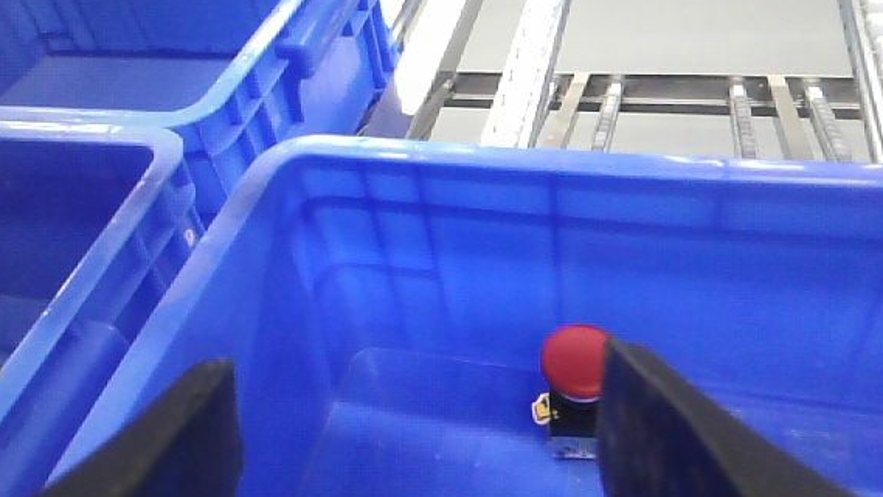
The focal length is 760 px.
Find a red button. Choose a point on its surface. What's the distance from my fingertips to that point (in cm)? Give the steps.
Where the fingertips would meet: at (416, 406), depth ≈ 11.7 cm
Red button: at (573, 354), depth ≈ 34.8 cm
Forward = object depth - fingertip depth = 34.8 - 11.7 = 23.1 cm
Right of the fingertips ≈ 7.3 cm
Down from the fingertips ≈ 3.9 cm
Distance = sqrt(forward^2 + right^2 + down^2) = sqrt(23.1^2 + 7.3^2 + 3.9^2) = 24.5 cm
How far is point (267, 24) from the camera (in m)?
0.456
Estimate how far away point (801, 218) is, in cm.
30.6
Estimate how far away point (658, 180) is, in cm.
31.2
